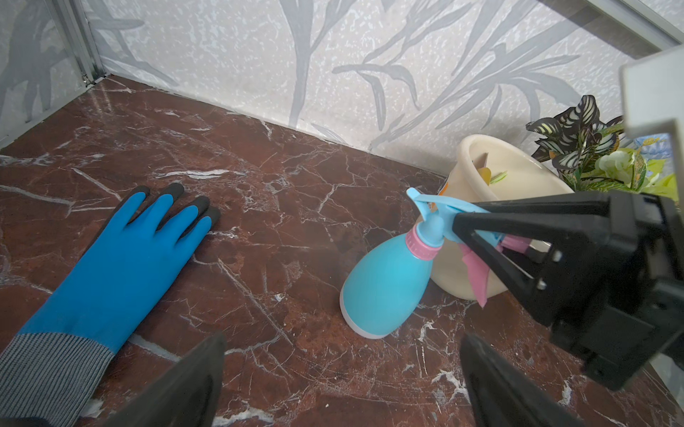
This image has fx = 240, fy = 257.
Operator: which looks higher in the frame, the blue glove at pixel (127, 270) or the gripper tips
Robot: the blue glove at pixel (127, 270)
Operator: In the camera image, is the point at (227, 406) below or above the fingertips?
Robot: below
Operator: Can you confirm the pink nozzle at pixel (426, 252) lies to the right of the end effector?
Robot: yep
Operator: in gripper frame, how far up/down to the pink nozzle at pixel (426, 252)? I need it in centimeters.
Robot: 3.9 cm down
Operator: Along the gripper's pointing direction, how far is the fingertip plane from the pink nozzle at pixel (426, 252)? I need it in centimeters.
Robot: 11.3 cm
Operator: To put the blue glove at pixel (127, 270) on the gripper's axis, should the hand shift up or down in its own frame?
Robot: down
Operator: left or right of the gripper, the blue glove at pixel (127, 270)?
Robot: left
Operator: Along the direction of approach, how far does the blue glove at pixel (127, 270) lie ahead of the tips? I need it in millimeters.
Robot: 134 mm
